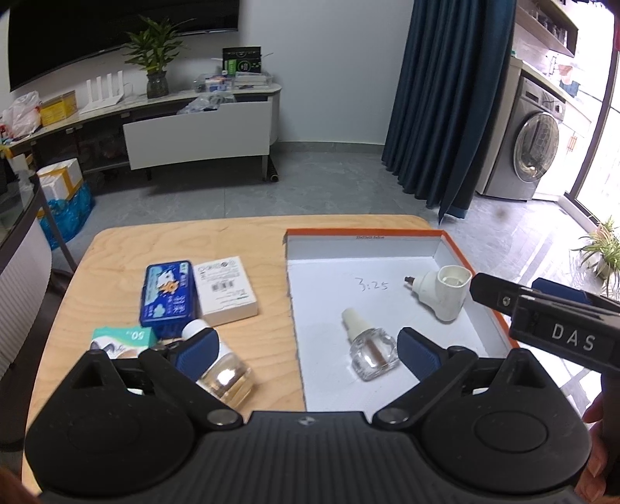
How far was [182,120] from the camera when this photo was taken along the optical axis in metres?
0.947

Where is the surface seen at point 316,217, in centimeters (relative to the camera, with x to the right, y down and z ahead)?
(1.2, -7.9, 46.7)

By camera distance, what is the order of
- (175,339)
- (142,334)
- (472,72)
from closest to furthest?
(142,334)
(175,339)
(472,72)

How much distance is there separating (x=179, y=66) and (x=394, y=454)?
5.418ft

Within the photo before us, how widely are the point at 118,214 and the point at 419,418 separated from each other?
1.371m

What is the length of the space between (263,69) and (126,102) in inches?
28.50

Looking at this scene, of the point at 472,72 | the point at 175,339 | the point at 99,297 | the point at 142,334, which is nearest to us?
the point at 142,334

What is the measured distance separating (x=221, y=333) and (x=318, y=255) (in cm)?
16.2

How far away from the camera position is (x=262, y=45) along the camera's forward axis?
1.152 m

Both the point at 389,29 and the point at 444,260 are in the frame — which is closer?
the point at 444,260

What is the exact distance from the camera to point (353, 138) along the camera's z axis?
1.676m

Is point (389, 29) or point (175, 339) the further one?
point (389, 29)

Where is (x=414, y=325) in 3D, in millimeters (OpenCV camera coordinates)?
(122, 70, 316)

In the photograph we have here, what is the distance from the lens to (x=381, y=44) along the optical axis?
1.230 m

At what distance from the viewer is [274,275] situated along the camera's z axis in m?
0.361

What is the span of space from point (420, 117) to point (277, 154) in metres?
0.840

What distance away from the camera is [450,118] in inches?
40.71

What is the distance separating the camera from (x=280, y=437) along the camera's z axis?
0.053m

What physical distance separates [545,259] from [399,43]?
1442 mm

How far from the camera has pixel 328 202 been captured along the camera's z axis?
49.89 inches

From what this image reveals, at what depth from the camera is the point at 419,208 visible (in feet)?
4.320

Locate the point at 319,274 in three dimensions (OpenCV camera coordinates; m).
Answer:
(0.013, 0.011, 0.365)

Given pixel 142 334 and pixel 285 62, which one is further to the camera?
pixel 285 62
